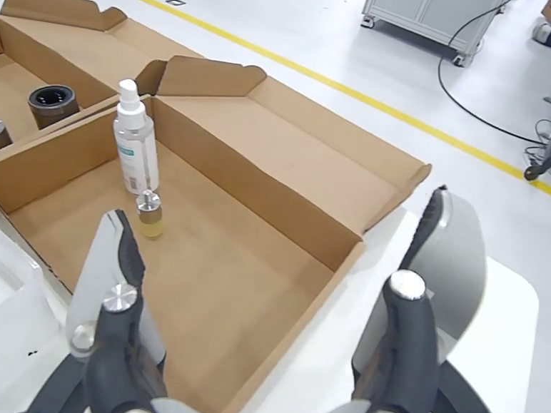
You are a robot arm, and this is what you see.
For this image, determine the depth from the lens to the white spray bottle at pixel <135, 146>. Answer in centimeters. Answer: 35.2 centimeters
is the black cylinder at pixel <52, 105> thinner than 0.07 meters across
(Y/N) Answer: Y
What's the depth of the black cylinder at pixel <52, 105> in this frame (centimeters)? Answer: 38.2 centimeters
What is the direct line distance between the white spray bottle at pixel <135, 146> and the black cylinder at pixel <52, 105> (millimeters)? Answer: 124 millimeters
